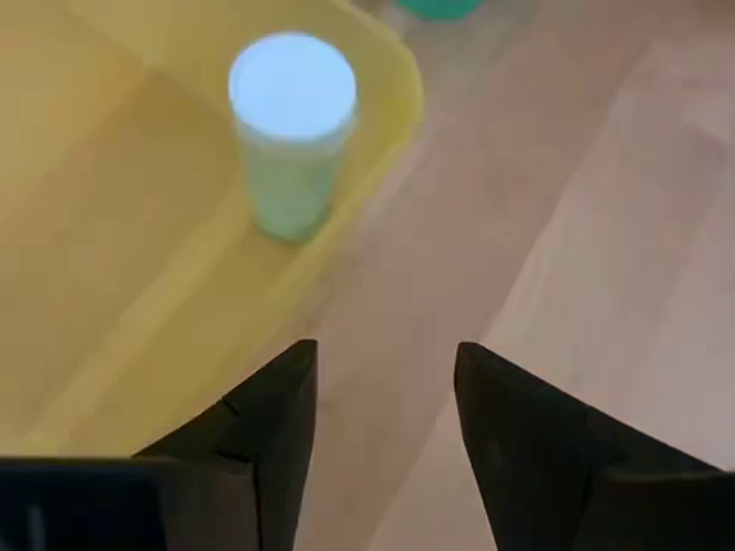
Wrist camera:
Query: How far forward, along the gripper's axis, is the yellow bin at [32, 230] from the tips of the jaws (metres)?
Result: 0.046 m
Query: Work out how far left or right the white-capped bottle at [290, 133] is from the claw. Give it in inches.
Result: Left: 0.8 in
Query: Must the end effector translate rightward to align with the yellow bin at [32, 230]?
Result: No
